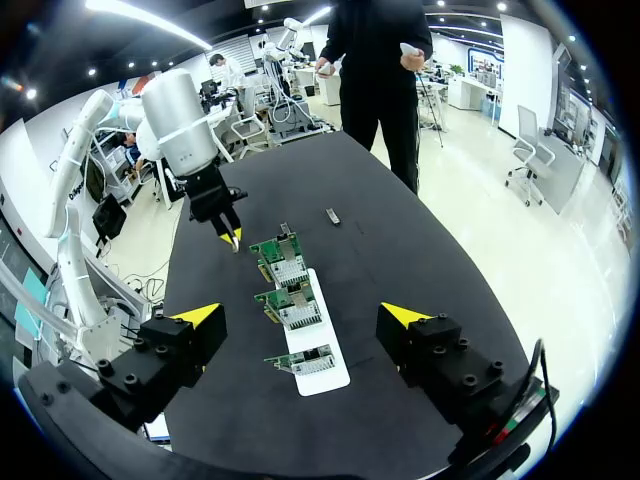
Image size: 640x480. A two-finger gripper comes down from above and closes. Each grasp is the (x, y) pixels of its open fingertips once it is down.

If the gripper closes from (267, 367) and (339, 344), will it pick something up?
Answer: Yes

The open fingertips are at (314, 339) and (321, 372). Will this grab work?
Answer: Yes

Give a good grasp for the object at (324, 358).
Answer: [[266, 370], [342, 345]]

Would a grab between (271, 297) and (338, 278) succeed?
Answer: No

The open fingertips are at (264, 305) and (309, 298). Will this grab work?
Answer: No

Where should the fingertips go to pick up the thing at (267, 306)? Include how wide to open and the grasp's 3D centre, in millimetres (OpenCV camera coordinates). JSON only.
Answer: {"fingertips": [[257, 311], [320, 287]], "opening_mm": 82, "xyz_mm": [-23, 80, 245]}

